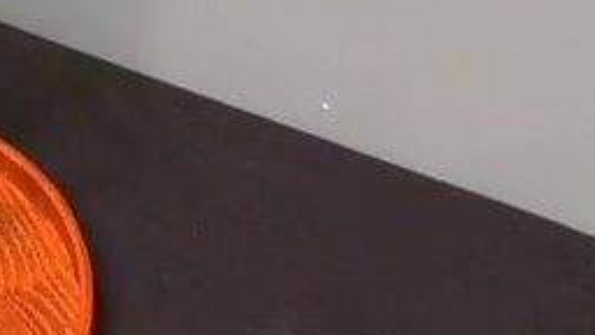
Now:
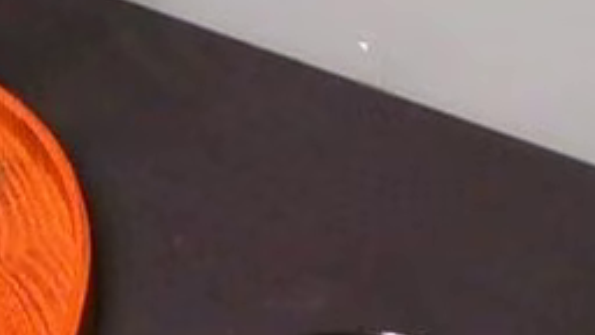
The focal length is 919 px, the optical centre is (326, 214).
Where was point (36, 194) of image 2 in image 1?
[39, 236]
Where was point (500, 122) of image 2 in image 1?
[447, 173]
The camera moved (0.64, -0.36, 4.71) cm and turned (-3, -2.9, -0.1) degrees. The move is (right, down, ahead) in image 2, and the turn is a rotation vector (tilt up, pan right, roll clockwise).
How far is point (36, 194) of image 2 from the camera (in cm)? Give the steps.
Match in image 1: (39, 236)
Lens distortion: small
Corrected for the turn = (39, 236) rotated by (3, 2.9, 0.1) degrees = (89, 187)
Shift in x = 89 - 36 = 53 px
Pixels from centre = 89 - 326 = -237 px
Depth = (focal length * move right - pixels from centre * move ahead) / shift = (919 * 0.64 - (-237) * 4.71) / 53 = (588.16 - (-1116.27)) / 53 = 1704.43 / 53 = 32.2 cm
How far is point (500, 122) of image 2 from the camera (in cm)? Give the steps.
Match in image 1: (447, 173)
Lens distortion: small
Corrected for the turn = (447, 173) rotated by (3, 2.9, 0.1) degrees = (495, 124)
Shift in x = 495 - 500 = -5 px, too small to triangulate
Depth by eye ~ 39.6 cm
